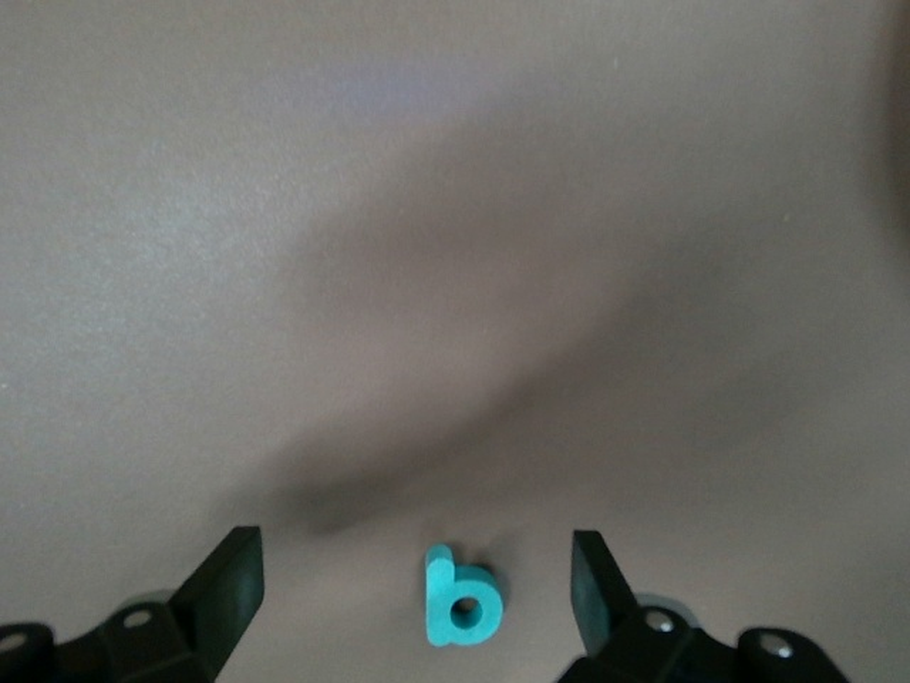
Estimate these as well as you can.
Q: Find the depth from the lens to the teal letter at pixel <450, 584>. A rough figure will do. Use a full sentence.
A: Measured from the camera, the teal letter at pixel <450, 584> is 17 centimetres away.
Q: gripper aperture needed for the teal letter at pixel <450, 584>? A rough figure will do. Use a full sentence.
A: Edge to edge, the teal letter at pixel <450, 584> spans 2 centimetres.
